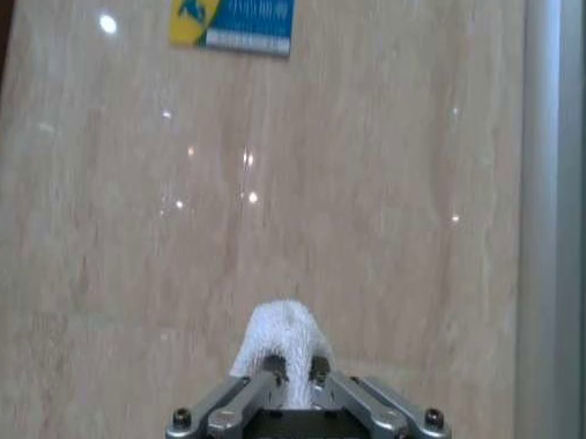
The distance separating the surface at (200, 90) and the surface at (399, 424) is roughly 302 mm.
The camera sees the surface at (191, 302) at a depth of 336 mm.
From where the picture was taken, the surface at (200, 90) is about 361 mm away.
